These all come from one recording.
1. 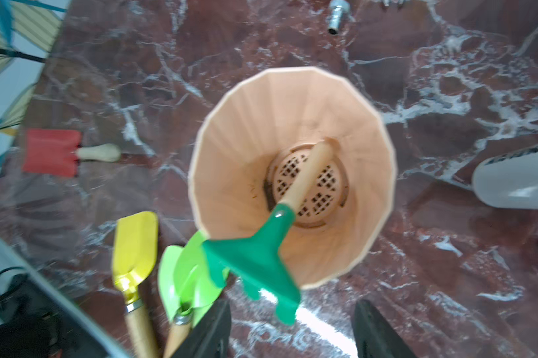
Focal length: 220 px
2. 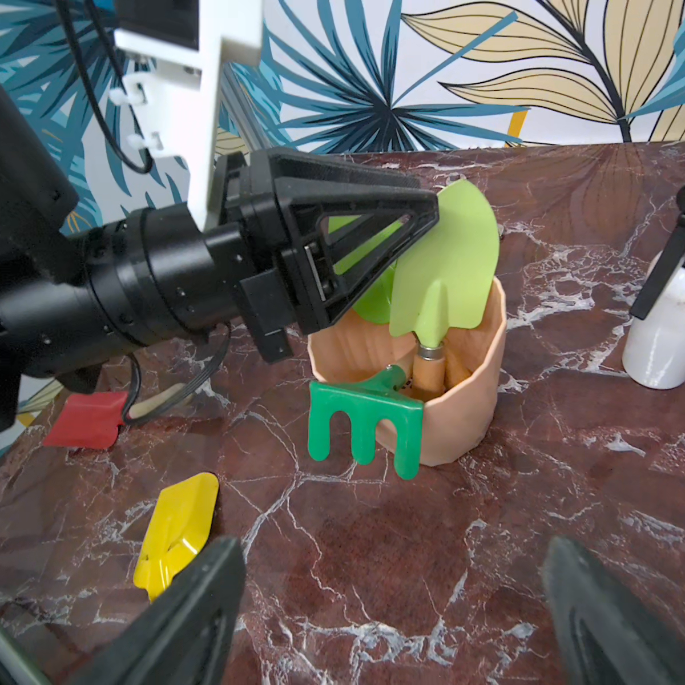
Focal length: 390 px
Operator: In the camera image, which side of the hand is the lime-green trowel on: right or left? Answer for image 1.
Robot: left
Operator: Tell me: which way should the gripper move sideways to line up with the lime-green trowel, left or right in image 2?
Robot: right
